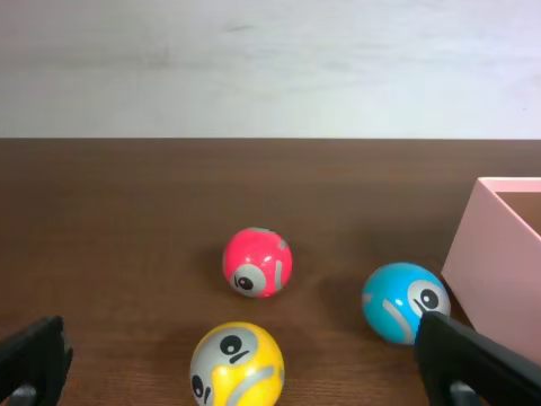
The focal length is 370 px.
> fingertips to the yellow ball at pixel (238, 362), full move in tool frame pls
Left: 0.4 cm, down: 9.6 cm, forward: 7.3 cm
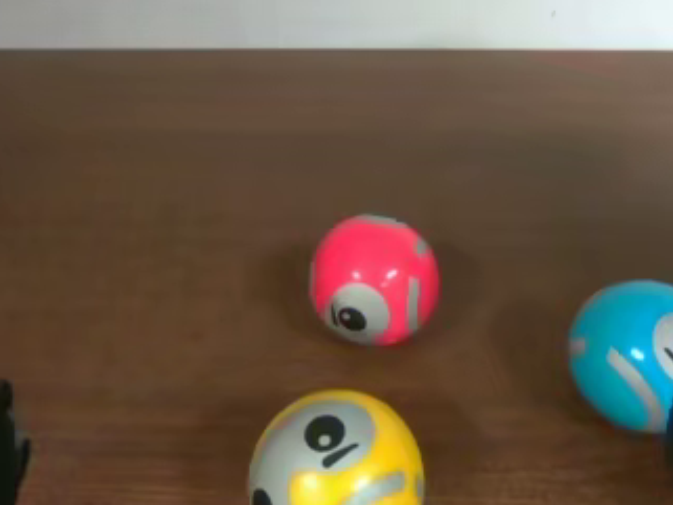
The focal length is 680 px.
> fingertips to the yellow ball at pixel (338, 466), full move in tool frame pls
Left: 0.4 cm, down: 9.6 cm, forward: 7.3 cm
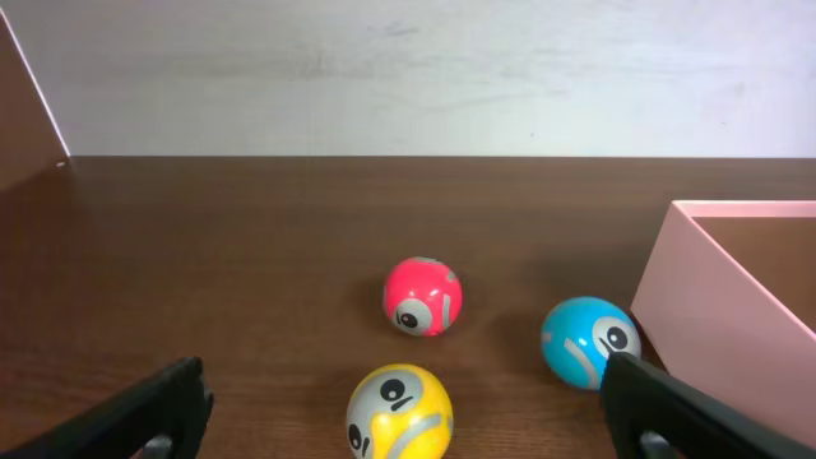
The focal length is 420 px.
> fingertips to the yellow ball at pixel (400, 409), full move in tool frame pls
Left: 0.4 cm, down: 9.6 cm, forward: 7.3 cm
